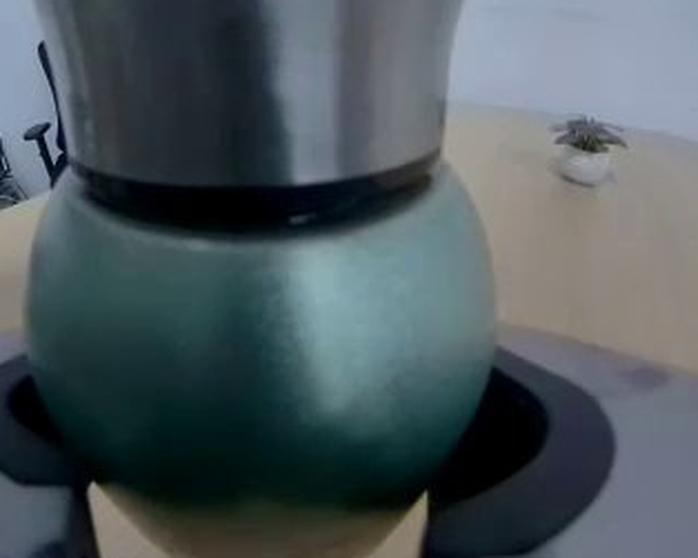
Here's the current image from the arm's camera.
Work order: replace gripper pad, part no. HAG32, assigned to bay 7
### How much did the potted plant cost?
I can't tell the plant's price from a photo.

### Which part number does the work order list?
HAG32

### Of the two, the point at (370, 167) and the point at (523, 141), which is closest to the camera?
The point at (370, 167)

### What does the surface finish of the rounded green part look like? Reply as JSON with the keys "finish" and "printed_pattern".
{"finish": "smooth with a metallic sheen", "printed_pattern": "none visible"}

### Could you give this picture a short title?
Close-Up at the Table

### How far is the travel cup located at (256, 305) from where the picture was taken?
About 0.060 m

